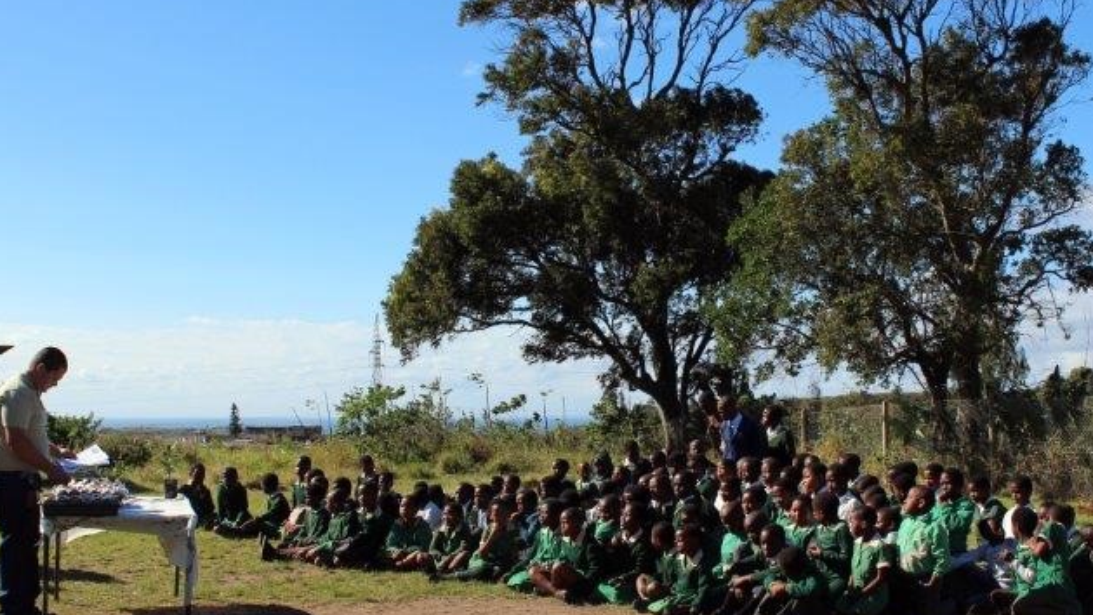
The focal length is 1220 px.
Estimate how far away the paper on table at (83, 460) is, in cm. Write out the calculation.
Edge pixels: (65, 470), (106, 452)
True size ≈ 30.2 cm
Size in pixels = √((106 − 65)² + (470 − 452)²) = 45 px
Depth = focal length × true size ÷ size in pixels = 1220 × 30.2 ÷ 45 = 818.8 cm
